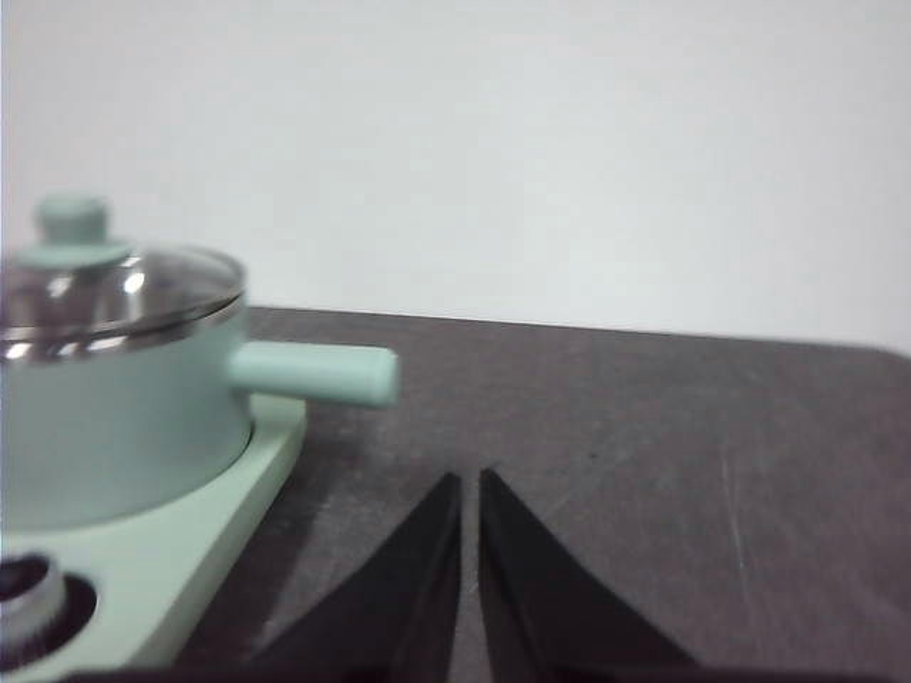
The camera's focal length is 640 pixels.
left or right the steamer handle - left
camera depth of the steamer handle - 12.5 inches
